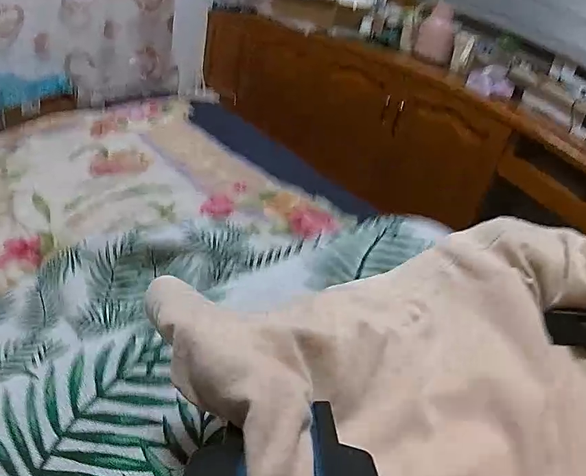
Roughly how far is pixel x=230, y=5 from pixel x=444, y=136 in the actual scene, in meters? Digits only.
Answer: 1.21
Between pixel x=444, y=136 and pixel x=159, y=21, which is further from where the shot was taken?
Answer: pixel x=159, y=21
how far away is pixel x=230, y=5 from the camera in this shot
Report lengths in meters. Digits only.
Answer: 1.76
